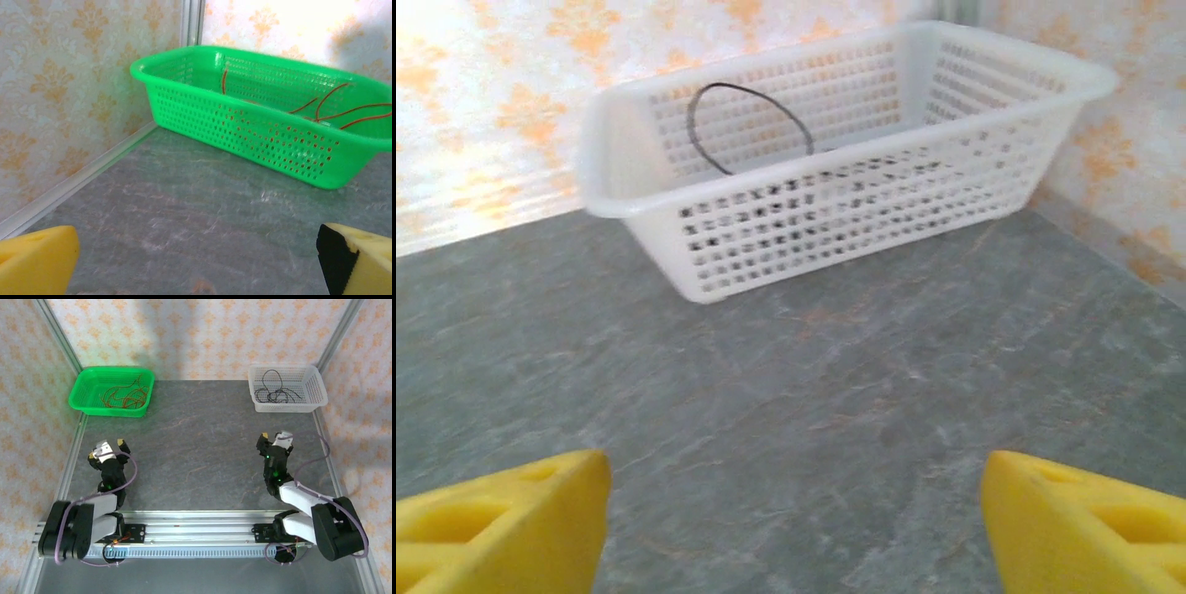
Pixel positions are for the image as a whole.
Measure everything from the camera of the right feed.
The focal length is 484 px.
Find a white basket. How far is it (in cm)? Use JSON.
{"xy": [827, 204], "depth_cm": 30.0}
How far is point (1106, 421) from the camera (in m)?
0.237
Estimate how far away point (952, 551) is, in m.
0.201
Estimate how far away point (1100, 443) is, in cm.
22.9
